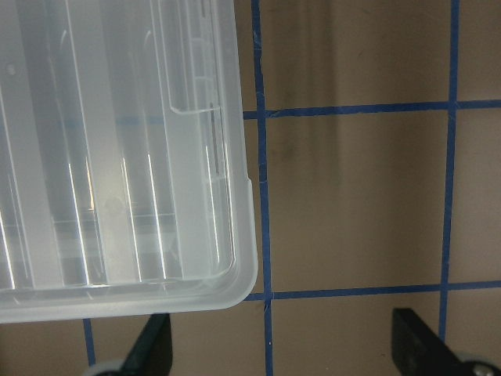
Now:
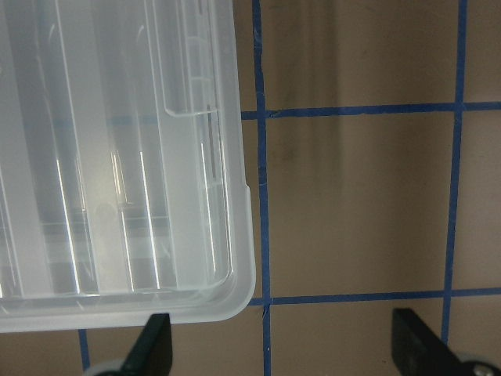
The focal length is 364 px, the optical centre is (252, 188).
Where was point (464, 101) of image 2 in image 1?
[457, 100]
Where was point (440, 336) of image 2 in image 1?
[438, 331]
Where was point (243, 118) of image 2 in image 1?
[245, 117]
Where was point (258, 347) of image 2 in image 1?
[261, 340]
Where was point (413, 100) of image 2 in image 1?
[408, 99]
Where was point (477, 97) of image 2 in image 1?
[469, 96]
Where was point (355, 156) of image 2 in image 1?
[353, 153]
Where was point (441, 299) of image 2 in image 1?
[438, 293]
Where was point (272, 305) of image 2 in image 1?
[273, 300]
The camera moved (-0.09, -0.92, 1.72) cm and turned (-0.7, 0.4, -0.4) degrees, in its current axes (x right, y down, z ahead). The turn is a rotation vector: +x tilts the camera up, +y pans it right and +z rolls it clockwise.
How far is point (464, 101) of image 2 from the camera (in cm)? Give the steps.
In image 1: (457, 100)
Lens distortion: small
Without the rotation = (457, 100) rotated by (0.7, -0.4, 0.4) degrees = (455, 97)
Disparity in x = 455 - 464 = -9 px, too small to triangulate
Depth by eye ~ 43.4 cm
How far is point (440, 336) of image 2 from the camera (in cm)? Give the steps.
In image 1: (438, 331)
Lens distortion: small
Without the rotation = (438, 331) rotated by (0.7, -0.4, 0.4) degrees = (433, 327)
Disparity in y = 327 - 336 = -9 px, too small to triangulate
Depth by eye ~ 48.8 cm
